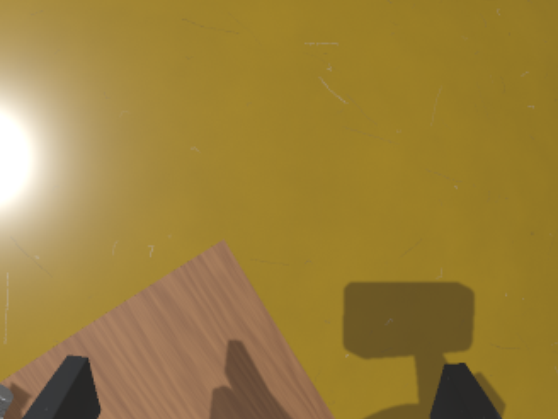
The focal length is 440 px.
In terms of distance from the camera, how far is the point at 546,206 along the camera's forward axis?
256mm

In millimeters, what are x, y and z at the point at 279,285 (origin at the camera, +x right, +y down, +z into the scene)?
(0, 36, 208)

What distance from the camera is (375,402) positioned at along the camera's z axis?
0.718ft

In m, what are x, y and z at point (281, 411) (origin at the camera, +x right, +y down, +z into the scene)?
(0.002, 0.101, 0.205)

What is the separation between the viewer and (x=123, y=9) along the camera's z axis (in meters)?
0.194

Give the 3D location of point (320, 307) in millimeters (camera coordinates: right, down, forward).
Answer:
(21, 48, 213)

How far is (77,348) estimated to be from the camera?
0.182 metres

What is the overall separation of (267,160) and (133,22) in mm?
96

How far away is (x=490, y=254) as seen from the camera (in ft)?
0.792

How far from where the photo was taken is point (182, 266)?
0.197m

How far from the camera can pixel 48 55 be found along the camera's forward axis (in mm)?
185

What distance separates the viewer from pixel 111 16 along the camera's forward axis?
193 mm

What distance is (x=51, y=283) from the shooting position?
0.181 metres
